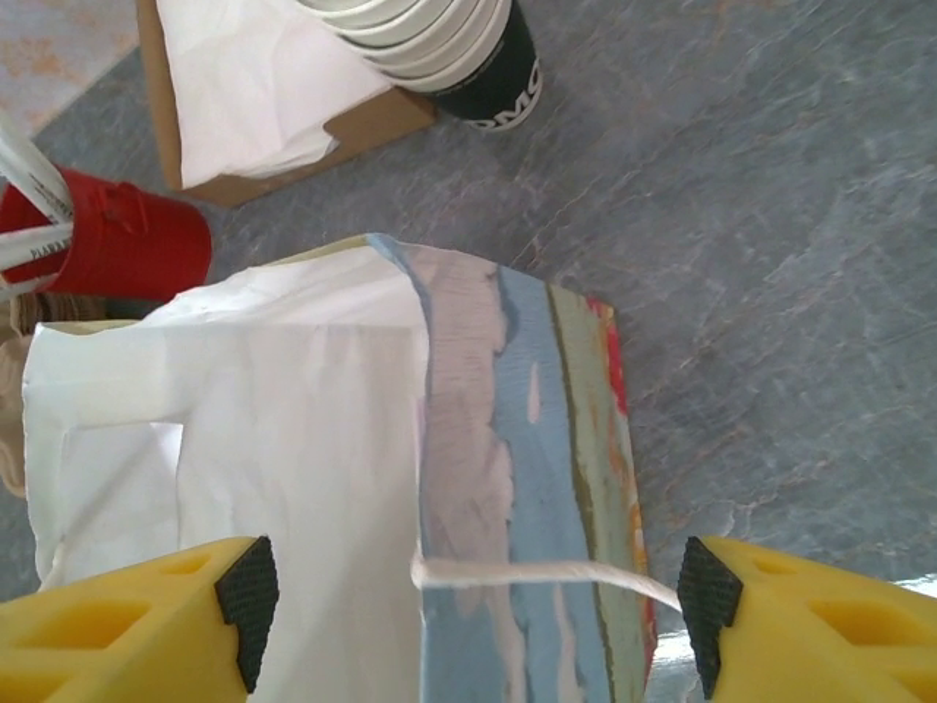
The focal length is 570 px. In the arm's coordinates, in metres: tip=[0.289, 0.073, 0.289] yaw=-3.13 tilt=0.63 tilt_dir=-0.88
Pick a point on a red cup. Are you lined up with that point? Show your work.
Red cup: at (141, 245)
Where the gripper would land, going straight down: (668, 414)
Gap right in the image ≈ -0.369 m
Gap up in the image ≈ 0.121 m
Image right, in the arm's axes = (cos(yaw), sin(yaw)) = (cos(-3.13), sin(-3.13)) = (-1.000, -0.012)
Image up, in the arm's axes = (-sin(yaw), cos(yaw)) = (0.012, -1.000)
Move = gap right * image right + gap up * image up = -0.369 * (-1.000, -0.012) + 0.121 * (0.012, -1.000) = (0.370, -0.117) m
Goal = tip + move = (0.289, 0.073) + (0.370, -0.117) = (0.659, -0.044) m
Distance to move = sqrt(0.370^2 + (-0.117)^2) = 0.388 m
Lined up (within 0.02 m)? 0.388 >= 0.02, so no
